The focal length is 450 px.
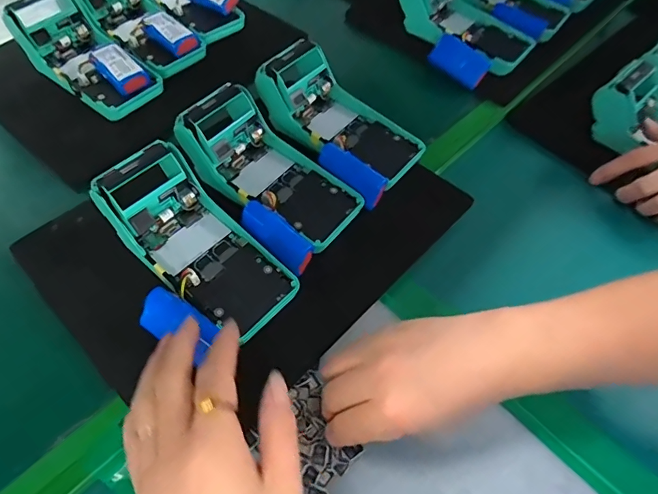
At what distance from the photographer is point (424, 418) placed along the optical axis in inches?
10.35

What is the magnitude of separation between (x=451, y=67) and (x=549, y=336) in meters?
0.37

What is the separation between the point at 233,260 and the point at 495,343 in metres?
0.20

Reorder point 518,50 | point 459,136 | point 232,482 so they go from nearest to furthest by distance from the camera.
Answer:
point 232,482
point 459,136
point 518,50

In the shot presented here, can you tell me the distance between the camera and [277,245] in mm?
360

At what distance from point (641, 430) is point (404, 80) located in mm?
428

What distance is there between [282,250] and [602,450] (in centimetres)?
28.3

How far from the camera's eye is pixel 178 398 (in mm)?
223

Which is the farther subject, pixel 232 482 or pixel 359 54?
pixel 359 54

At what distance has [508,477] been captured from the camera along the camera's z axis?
0.33 meters

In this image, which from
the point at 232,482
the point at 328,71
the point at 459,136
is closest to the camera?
the point at 232,482

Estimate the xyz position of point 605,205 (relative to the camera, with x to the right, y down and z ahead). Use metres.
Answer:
(0.293, -0.044, 0.508)

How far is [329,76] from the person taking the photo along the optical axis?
46.5 centimetres

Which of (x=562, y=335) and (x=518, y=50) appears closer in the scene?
(x=562, y=335)

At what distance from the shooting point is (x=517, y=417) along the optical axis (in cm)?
35.5

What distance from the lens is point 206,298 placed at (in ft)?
1.11

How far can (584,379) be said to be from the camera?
0.911 ft

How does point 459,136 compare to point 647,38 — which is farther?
point 647,38

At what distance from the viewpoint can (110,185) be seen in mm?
323

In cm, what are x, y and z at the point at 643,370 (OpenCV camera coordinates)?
(18.0, 7.1, 27.6)

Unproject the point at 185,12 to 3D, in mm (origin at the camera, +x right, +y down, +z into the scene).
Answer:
(-181, -293, 543)

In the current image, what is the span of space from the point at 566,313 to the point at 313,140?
0.26 metres

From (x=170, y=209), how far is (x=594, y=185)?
445mm
